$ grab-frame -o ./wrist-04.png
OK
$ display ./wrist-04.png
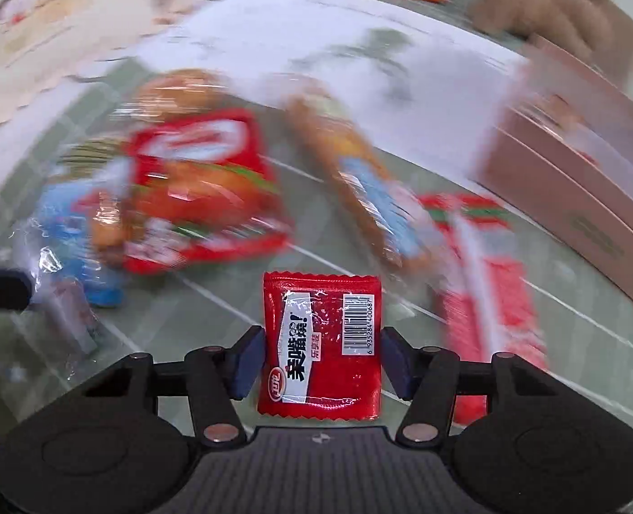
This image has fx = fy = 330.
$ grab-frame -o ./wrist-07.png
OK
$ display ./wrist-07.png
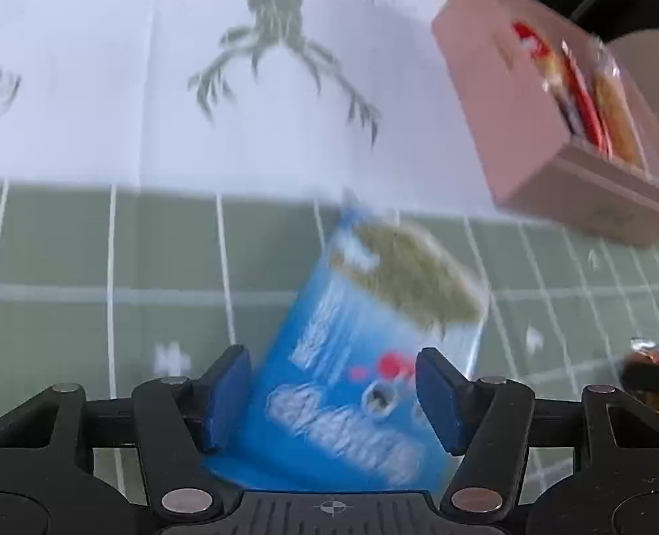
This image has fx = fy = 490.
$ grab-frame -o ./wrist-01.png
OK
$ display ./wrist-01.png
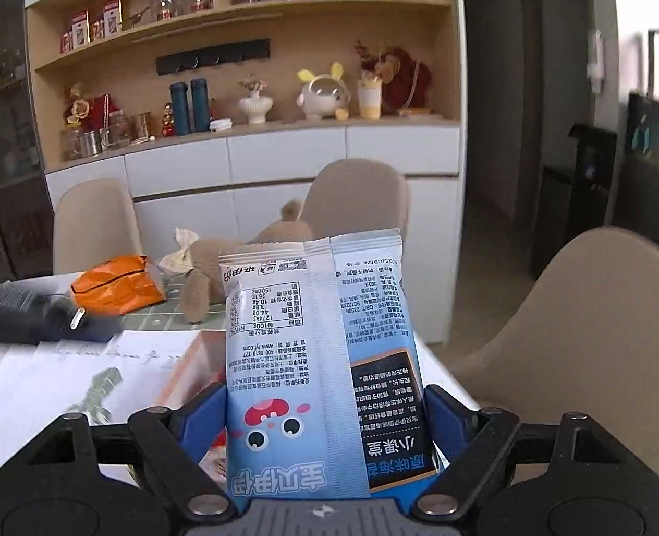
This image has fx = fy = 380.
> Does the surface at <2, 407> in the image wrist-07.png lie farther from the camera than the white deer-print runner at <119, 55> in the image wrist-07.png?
no
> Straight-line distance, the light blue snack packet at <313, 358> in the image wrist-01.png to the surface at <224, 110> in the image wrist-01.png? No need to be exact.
Roughly 1565 millimeters in a straight line.
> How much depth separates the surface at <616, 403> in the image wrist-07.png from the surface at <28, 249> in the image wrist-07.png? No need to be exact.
Just about 80 millimeters.
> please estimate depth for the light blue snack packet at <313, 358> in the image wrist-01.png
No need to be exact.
It's 115 millimeters away.
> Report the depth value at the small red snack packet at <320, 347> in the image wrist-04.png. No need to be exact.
About 131 millimeters from the camera.
